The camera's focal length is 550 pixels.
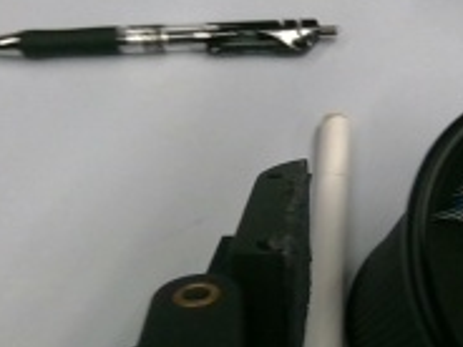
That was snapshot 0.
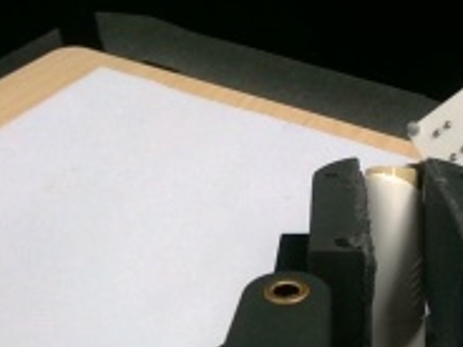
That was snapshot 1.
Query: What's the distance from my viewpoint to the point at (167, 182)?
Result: Approx. 445 millimeters.
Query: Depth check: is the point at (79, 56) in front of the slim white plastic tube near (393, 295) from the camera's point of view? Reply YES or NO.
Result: NO.
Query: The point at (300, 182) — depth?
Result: Approx. 437 millimeters.
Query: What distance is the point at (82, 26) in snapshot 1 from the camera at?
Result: Approx. 1720 millimeters.
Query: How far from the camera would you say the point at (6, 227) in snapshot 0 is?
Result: Approx. 222 millimeters.
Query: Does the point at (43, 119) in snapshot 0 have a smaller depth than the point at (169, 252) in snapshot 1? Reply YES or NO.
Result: YES.
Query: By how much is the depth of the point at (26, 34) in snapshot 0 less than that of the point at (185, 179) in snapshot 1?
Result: 200 millimeters.
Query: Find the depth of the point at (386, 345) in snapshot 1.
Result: Approx. 97 millimeters.
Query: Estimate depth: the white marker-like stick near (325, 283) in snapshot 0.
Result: Approx. 198 millimeters.
